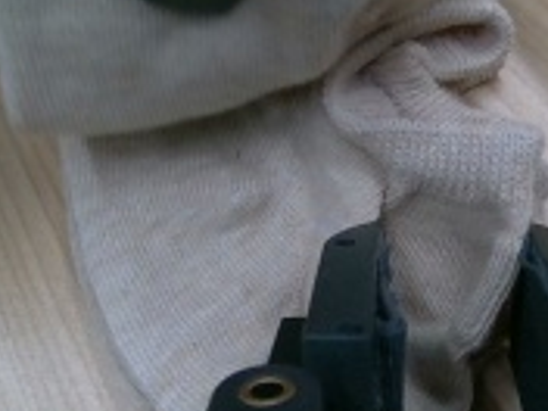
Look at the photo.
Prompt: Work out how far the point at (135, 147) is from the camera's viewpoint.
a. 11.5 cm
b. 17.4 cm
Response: a.

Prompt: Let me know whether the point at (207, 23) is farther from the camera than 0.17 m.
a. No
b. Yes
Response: a.

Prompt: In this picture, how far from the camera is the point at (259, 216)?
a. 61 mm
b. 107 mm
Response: b.

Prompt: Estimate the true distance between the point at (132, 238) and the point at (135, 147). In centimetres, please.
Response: 1.5 cm

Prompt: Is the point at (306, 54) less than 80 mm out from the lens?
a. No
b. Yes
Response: a.

